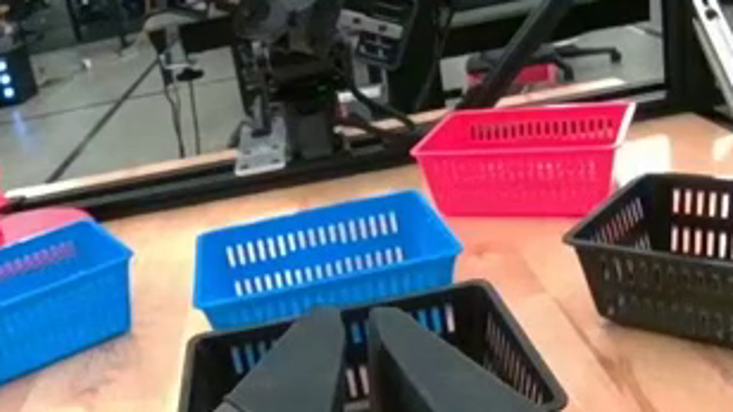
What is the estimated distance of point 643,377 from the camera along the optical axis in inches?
15.50

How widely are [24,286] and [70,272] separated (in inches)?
1.39

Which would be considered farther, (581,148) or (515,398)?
(581,148)

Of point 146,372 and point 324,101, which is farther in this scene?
point 324,101

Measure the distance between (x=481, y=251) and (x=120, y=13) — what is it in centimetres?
448.6

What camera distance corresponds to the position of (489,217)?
23.87 inches

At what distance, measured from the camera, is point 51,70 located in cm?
485.3

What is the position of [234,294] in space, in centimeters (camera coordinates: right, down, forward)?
(-9.0, 5.9, 51.4)

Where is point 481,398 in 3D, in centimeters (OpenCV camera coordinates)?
(1.1, 1.9, 7.7)

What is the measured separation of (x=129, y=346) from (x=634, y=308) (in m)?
0.311

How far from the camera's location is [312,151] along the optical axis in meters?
0.765

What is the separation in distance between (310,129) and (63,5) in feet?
13.946

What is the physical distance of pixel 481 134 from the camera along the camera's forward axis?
0.694 meters

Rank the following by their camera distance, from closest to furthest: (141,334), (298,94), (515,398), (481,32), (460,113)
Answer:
(515,398), (141,334), (460,113), (298,94), (481,32)

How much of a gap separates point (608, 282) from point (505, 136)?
27.9 cm

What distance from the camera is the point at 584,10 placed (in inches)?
42.57

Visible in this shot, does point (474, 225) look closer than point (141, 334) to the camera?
No

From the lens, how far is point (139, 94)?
4896 mm

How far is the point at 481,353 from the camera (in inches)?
15.25

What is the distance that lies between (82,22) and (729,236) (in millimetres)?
4593

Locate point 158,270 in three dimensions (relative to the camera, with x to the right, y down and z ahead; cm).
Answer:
(-16.9, 5.2, 61.1)

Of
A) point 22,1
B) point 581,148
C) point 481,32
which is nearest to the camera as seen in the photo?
point 581,148

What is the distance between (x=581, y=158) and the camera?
0.567 metres
